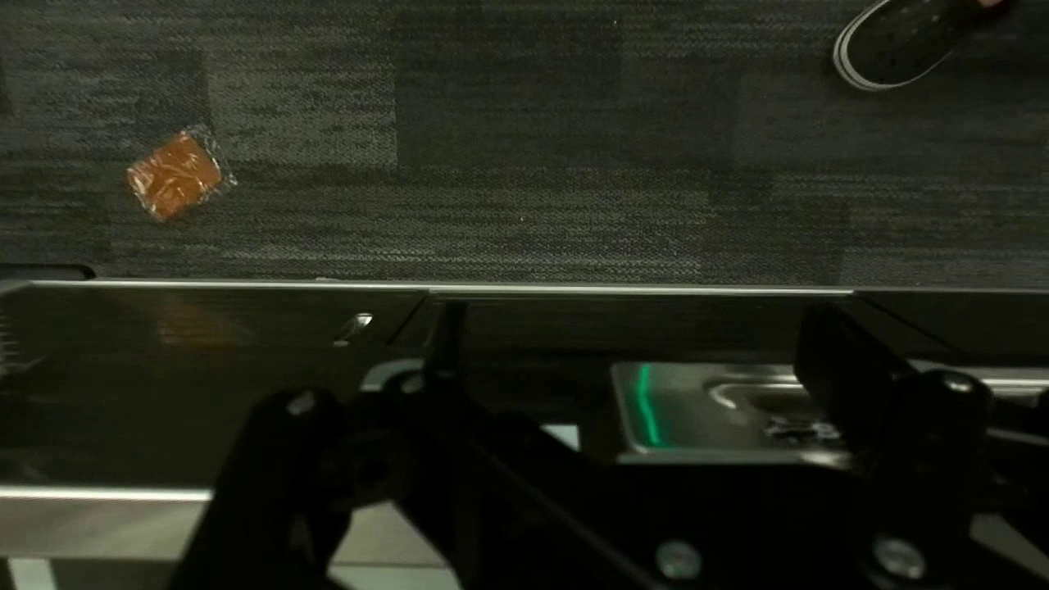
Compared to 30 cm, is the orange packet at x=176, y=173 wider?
No
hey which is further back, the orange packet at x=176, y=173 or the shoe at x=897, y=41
orange packet
